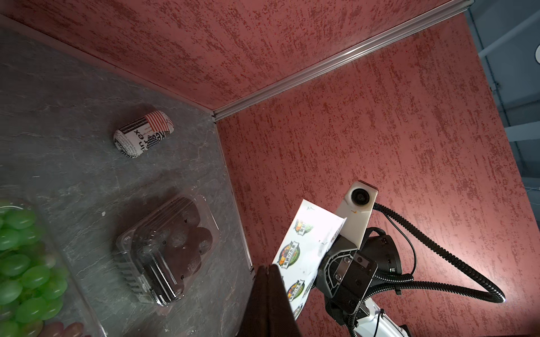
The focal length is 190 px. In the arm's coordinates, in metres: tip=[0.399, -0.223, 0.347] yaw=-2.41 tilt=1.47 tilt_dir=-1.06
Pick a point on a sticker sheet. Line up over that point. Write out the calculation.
Sticker sheet: pixel (315, 226)
Where the gripper would land: left of the picture
Error right in the picture ~ 0.051 m
Error up in the picture ~ 0.049 m
Picture right, in the arm's axes = (cos(yaw), sin(yaw)) = (cos(-2.41), sin(-2.41)) = (-0.744, -0.668)
Picture up, in the arm's axes = (-sin(yaw), cos(yaw)) = (0.668, -0.744)
Move = error right * picture right + error up * picture up = 0.051 * (-0.744, -0.668) + 0.049 * (0.668, -0.744) = (-0.005, -0.071) m
Target = tip + move = (0.399, -0.223) + (-0.005, -0.071) = (0.394, -0.294) m
Length of the move = sqrt((-0.005)**2 + (-0.071)**2) = 0.071 m
Lined up to begin with (within 0.02 m)? 0.071 >= 0.02, so no
